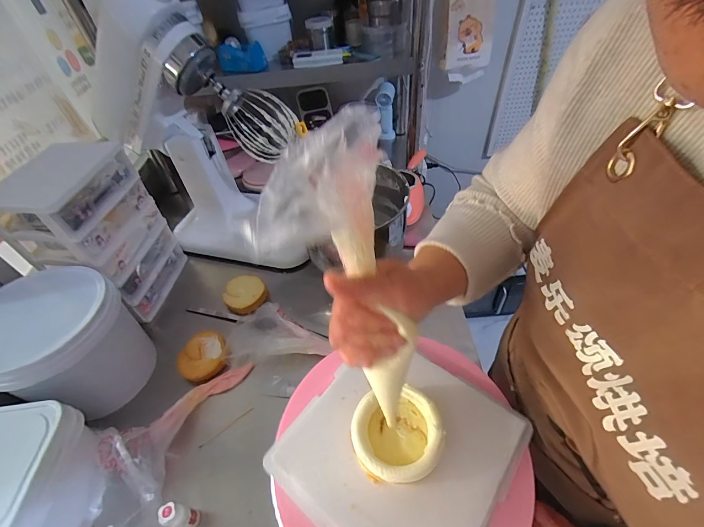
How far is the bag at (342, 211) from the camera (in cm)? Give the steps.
Opposite edges: (340, 110), (394, 426)
Physical size ≈ 25.2 cm
Size in pixels = √((394 − 340)² + (426 − 110)²) = 321 px
Focal length ≈ 330 px
Depth = focal length × physical size / size in pixels = 330 × 25.2 / 321 = 25.9 cm
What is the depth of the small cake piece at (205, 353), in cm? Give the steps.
Opposite edges: (202, 331), (201, 383)
Physical size ≈ 9.6 cm
Size in pixels = √((202 − 201)² + (383 − 331)²) = 52 px
Depth = focal length × physical size / size in pixels = 330 × 9.6 / 52 = 60.9 cm
